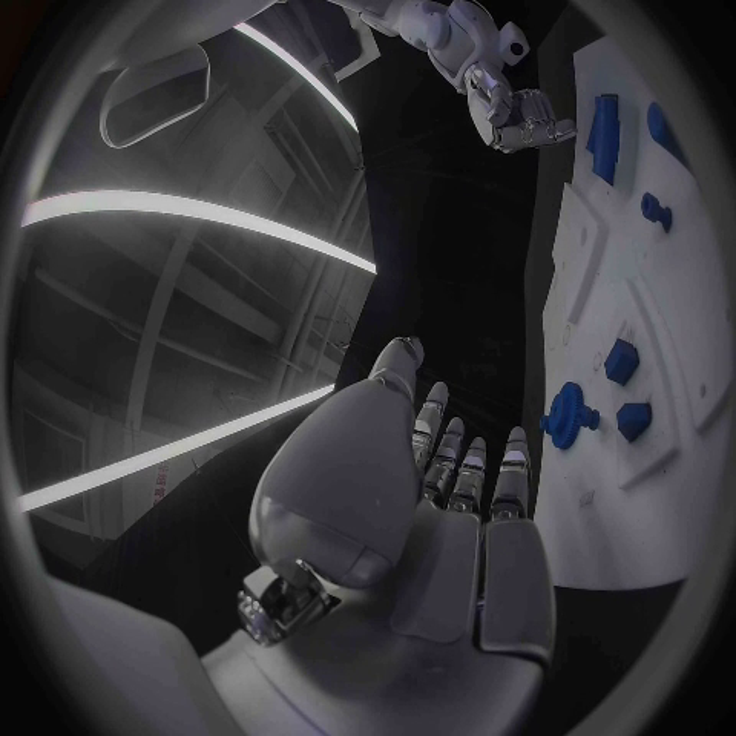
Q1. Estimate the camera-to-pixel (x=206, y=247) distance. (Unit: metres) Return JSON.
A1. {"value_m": 1.52}

